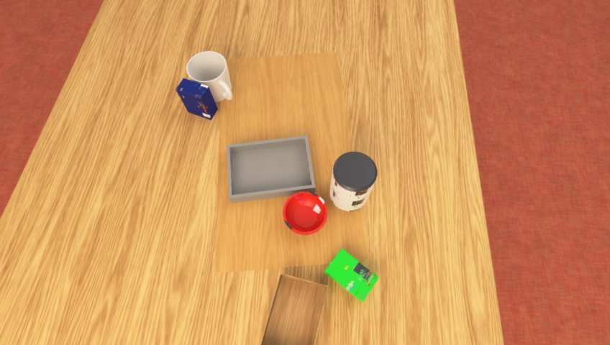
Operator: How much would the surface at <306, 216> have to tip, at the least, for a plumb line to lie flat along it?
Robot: 90 degrees
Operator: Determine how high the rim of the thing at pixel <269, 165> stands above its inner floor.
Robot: 2 cm
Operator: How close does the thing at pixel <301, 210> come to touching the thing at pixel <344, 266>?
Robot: 5 cm
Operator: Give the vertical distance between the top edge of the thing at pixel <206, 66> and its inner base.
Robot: 7 cm
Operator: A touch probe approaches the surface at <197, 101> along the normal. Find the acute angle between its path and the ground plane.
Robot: 0 degrees
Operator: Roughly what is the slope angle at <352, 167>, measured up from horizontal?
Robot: 0 degrees
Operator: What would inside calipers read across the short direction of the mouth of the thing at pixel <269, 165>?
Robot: 10 cm
